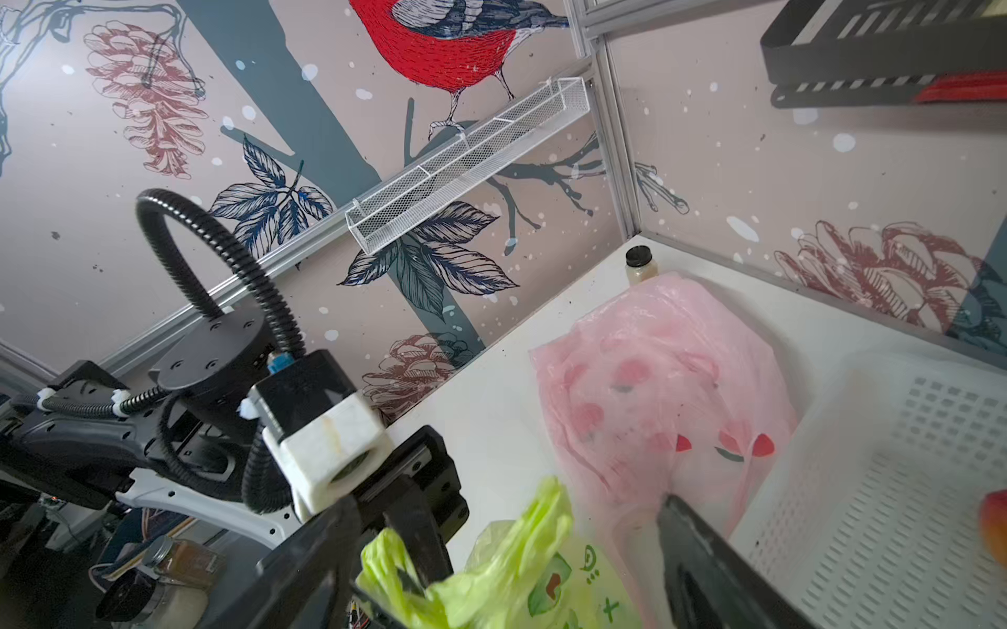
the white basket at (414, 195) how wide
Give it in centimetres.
About 9.3 cm.
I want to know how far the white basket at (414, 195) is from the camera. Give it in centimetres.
About 60.9 cm.
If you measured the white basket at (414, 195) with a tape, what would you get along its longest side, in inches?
About 18.0 in.
